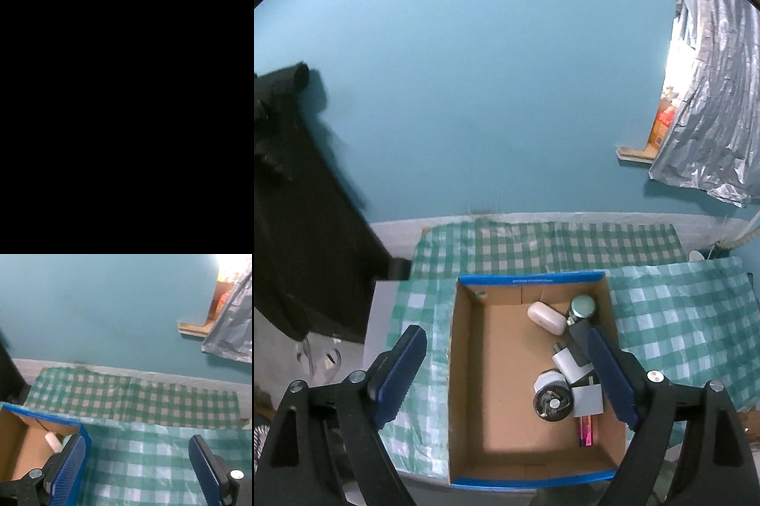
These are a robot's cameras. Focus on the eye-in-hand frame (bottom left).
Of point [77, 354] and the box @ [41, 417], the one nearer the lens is the box @ [41, 417].
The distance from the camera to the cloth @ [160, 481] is 368 mm.
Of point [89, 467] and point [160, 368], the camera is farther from point [160, 368].
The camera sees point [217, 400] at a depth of 864 mm.
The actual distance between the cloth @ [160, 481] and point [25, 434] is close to 379 mm.
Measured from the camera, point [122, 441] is 434 mm away.
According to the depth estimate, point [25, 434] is 446 mm from the camera.
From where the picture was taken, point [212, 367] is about 814 mm away.
